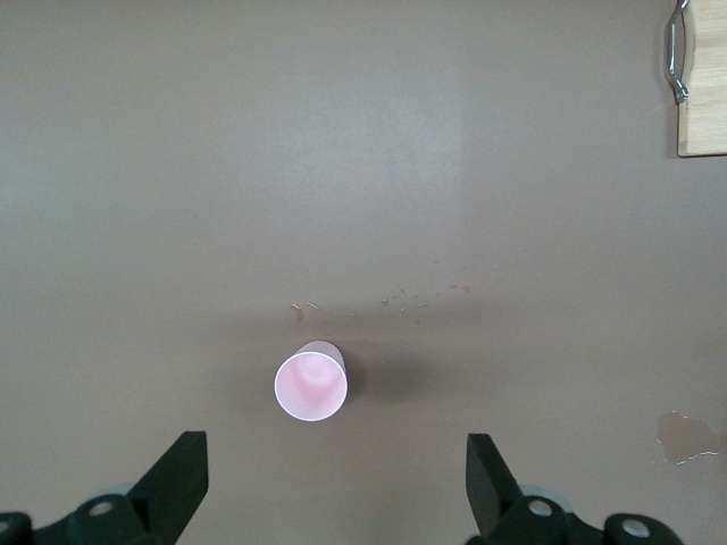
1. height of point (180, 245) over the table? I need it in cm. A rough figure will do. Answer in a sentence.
Its height is 0 cm.
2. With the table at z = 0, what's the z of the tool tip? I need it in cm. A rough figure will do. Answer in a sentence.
I'd estimate 37 cm.
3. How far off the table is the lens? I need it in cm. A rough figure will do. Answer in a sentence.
The camera is at 53 cm.
